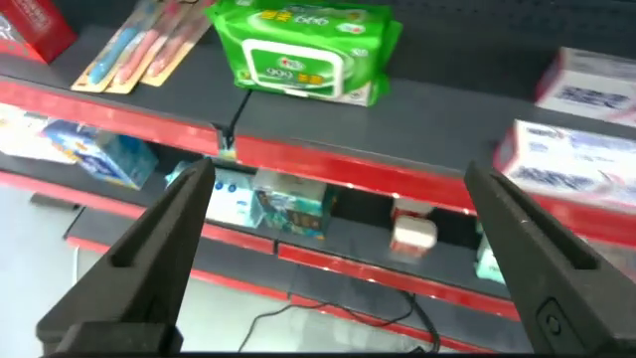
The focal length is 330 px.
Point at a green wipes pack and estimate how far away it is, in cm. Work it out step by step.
Position in the image: (308, 50)
Edge pixels: (222, 45), (390, 57)
Size in pixels = sqrt((390 - 222)**2 + (57 - 45)**2) = 168 px
Physical size ~ 19.1 cm
Depth = focal length * physical size / size in pixels = 330 * 19.1 / 168 = 37.5 cm
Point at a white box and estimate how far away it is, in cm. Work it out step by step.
Position in the image: (586, 88)
Edge pixels: (584, 115), (597, 53)
Size in pixels = sqrt((597 - 584)**2 + (115 - 53)**2) = 63 px
Physical size ~ 6.9 cm
Depth = focal length * physical size / size in pixels = 330 * 6.9 / 63 = 36.1 cm
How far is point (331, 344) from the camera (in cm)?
107.6
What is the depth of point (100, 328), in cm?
6.2
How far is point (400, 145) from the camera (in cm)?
38.1
